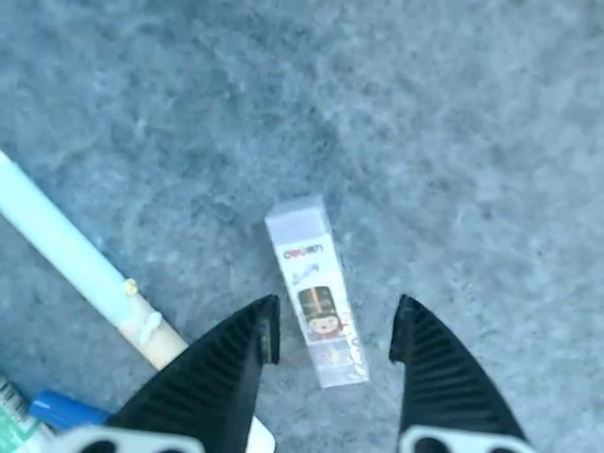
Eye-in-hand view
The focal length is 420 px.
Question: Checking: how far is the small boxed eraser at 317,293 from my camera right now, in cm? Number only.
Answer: 12.1

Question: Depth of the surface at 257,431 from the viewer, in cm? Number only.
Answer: 14.6

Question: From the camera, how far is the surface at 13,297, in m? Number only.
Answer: 0.139

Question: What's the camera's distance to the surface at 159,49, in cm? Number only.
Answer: 11.5

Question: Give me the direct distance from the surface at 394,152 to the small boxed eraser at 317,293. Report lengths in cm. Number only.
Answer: 4.6

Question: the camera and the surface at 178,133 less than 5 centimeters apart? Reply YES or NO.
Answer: NO

